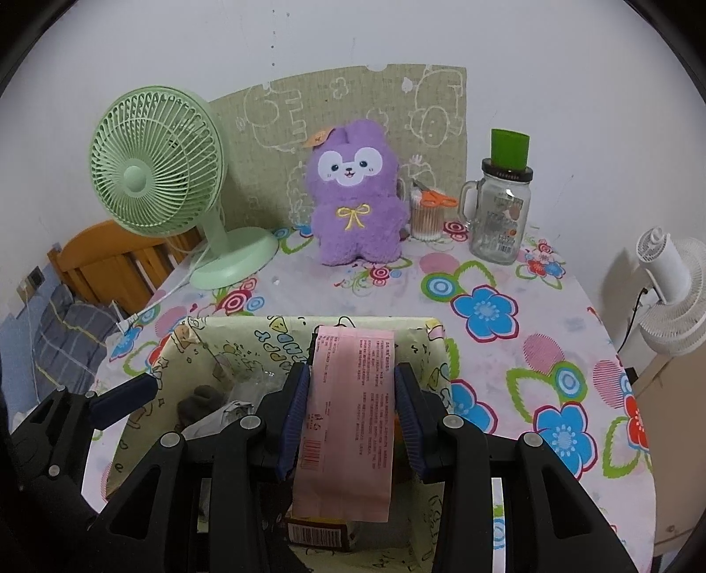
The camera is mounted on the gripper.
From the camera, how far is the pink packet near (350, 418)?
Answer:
around 10.8 cm
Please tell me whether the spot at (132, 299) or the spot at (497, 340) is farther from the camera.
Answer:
the spot at (132, 299)
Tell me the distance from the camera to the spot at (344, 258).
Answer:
around 37.8 cm
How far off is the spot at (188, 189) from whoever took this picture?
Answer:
around 26.0 cm
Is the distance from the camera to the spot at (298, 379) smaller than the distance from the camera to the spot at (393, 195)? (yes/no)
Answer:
yes
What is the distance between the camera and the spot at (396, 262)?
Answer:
around 38.0 cm
